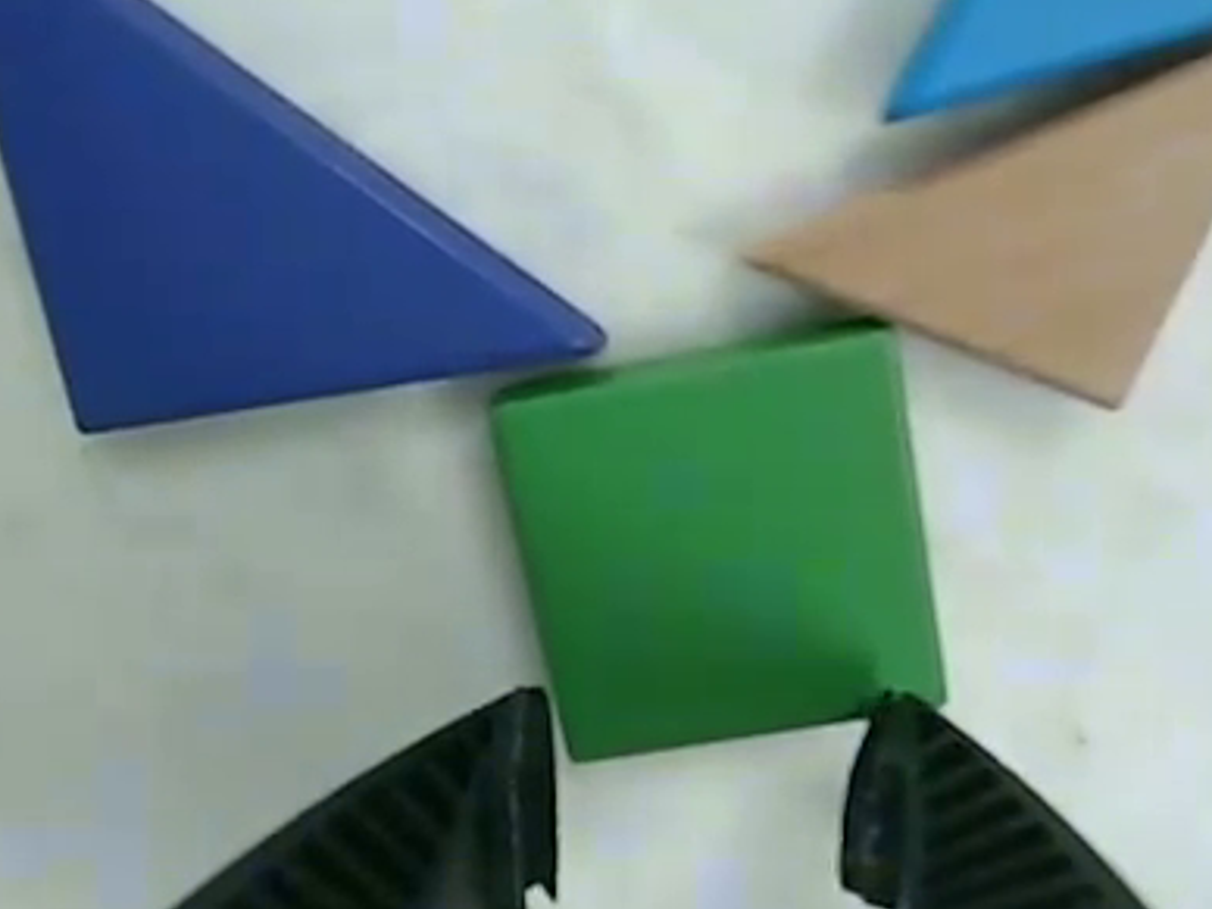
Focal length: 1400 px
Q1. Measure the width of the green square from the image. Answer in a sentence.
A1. Side to side, the width of the green square is about 35 mm.

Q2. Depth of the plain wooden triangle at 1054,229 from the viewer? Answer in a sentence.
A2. Measured from the camera, the plain wooden triangle at 1054,229 is 113 mm away.

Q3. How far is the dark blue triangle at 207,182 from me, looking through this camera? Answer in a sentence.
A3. The camera is separated from the dark blue triangle at 207,182 by 116 mm.

